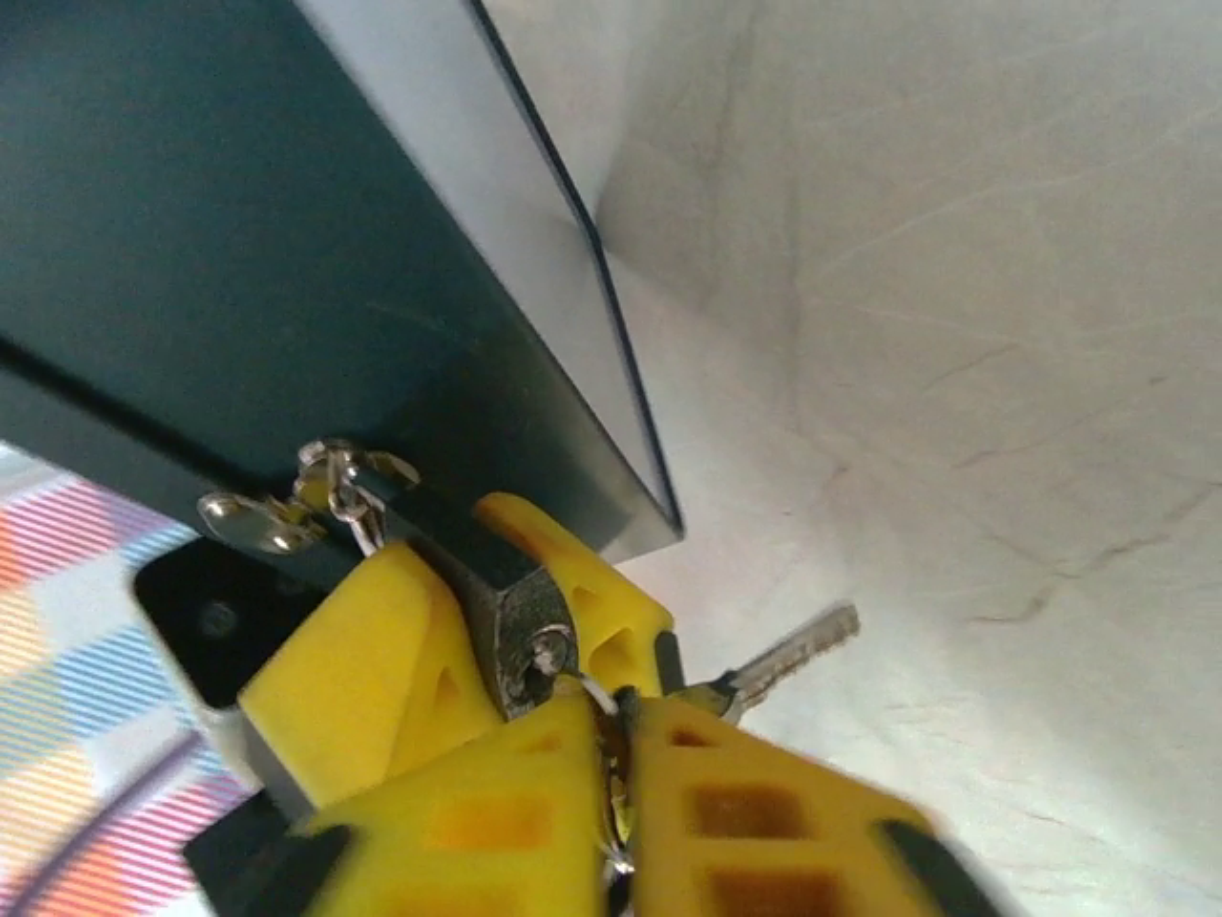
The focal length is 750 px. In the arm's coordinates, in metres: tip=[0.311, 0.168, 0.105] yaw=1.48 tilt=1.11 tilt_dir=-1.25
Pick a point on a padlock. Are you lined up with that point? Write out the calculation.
Padlock: at (518, 631)
Going straight down, the gripper lands at: (1112, 468)
Error right in the picture ≈ -0.018 m
Error up in the picture ≈ 0.003 m
Picture right, in the arm's axes = (cos(yaw), sin(yaw)) = (cos(1.48), sin(1.48)) = (0.091, 0.996)
Picture up, in the arm's axes = (-sin(yaw), cos(yaw)) = (-0.996, 0.091)
Move = error right × picture right + error up × picture up = -0.018 × (0.091, 0.996) + 0.003 × (-0.996, 0.091) = (-0.005, -0.018) m
Target = tip + move = (0.311, 0.168) + (-0.005, -0.018) = (0.306, 0.150) m
Length of the move = √((-0.005)² + (-0.018)²) = 0.019 m
Lined up (within 0.02 m)? 0.019 < 0.02, so yes
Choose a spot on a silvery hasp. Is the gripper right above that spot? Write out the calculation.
Silvery hasp: at (264, 520)
Going straight down, the gripper lands at: (1112, 468)
Error right in the picture ≈ -0.067 m
Error up in the picture ≈ -0.008 m
Picture right, in the arm's axes = (cos(yaw), sin(yaw)) = (cos(1.48), sin(1.48)) = (0.091, 0.996)
Picture up, in the arm's axes = (-sin(yaw), cos(yaw)) = (-0.996, 0.091)
Move = error right × picture right + error up × picture up = -0.067 × (0.091, 0.996) + (-0.008) × (-0.996, 0.091) = (0.002, -0.067) m
Target = tip + move = (0.311, 0.168) + (0.002, -0.067) = (0.313, 0.101) m
Length of the move = √(0.002² + (-0.067)²) = 0.067 m
Lined up (within 0.02 m)? 0.067 ≥ 0.02, so no
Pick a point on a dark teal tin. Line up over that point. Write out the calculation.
Dark teal tin: at (209, 230)
Going straight down, the gripper lands at: (1112, 468)
Error right in the picture ≈ -0.062 m
Error up in the picture ≈ 0.046 m
Picture right, in the arm's axes = (cos(yaw), sin(yaw)) = (cos(1.48), sin(1.48)) = (0.091, 0.996)
Picture up, in the arm's axes = (-sin(yaw), cos(yaw)) = (-0.996, 0.091)
Move = error right × picture right + error up × picture up = -0.062 × (0.091, 0.996) + 0.046 × (-0.996, 0.091) = (-0.051, -0.058) m
Target = tip + move = (0.311, 0.168) + (-0.051, -0.058) = (0.260, 0.110) m
Length of the move = √((-0.051)² + (-0.058)²) = 0.077 m
Already lined up (within 0.02 m)? 0.077 ≥ 0.02, so no
